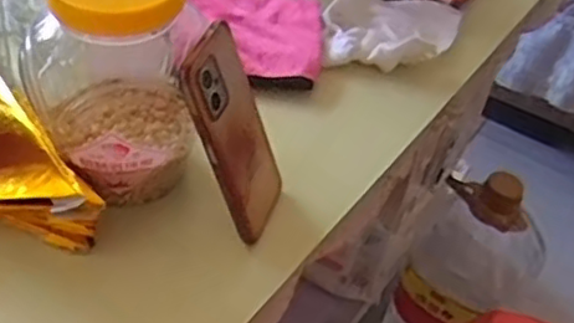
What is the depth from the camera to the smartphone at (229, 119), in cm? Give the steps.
Opposite edges: (196, 42), (264, 230)
Physical size parallel to the image plane ≈ 15.1 cm
Apparent size = √((264 − 196)² + (230 − 42)²) = 200 px
Focal length ≈ 750 px
Depth = focal length × physical size ÷ apparent size = 750 × 15.1 ÷ 200 = 56.6 cm
